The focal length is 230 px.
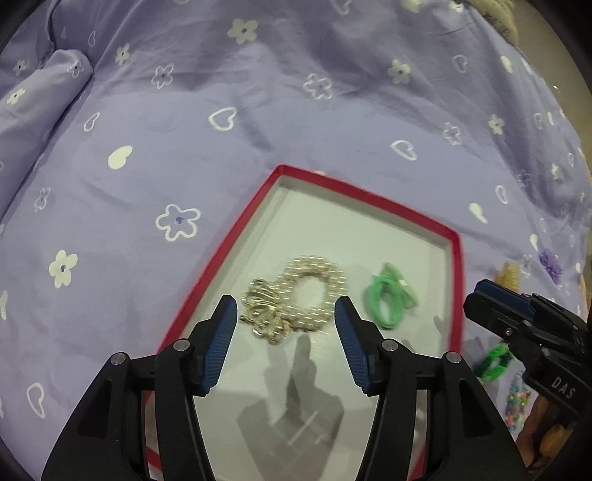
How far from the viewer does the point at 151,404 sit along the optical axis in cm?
11.1

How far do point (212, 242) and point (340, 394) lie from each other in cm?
16.0

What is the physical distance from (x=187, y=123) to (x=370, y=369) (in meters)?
0.305

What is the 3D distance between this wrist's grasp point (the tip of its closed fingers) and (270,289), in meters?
0.041

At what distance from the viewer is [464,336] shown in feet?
0.527

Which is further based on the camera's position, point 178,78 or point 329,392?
point 178,78

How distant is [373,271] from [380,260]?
15 mm

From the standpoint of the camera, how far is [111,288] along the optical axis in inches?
5.94

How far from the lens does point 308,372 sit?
14.7 cm

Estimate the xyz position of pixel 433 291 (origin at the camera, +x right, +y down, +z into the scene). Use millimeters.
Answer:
(145, 47, 187)

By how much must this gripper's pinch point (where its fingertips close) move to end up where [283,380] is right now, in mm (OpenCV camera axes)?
(-1, 63, 12)

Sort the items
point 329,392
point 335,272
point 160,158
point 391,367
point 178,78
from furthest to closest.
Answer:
point 178,78 → point 160,158 → point 335,272 → point 329,392 → point 391,367

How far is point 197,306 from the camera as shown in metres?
0.154

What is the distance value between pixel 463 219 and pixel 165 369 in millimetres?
323

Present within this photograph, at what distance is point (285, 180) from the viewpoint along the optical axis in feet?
0.768

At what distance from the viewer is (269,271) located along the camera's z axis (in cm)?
18.6

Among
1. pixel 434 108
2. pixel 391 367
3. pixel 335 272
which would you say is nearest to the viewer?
pixel 391 367

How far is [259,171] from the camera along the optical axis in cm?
23.1

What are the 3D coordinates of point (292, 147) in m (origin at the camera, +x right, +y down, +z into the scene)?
(0.008, -0.109, 0.245)

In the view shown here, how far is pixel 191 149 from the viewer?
0.754 ft

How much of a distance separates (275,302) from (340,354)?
0.064m

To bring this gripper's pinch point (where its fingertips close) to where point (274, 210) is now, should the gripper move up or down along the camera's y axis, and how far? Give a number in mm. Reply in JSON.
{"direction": "up", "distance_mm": 67}

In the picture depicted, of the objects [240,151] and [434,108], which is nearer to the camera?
[240,151]

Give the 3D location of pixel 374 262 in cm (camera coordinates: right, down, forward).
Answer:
(8.3, 1.7, 20.0)

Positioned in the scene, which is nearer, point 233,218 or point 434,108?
point 233,218

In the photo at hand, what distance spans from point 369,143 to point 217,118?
0.194m

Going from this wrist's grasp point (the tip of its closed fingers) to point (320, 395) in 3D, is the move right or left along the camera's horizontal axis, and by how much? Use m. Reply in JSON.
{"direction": "right", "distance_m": 0.025}
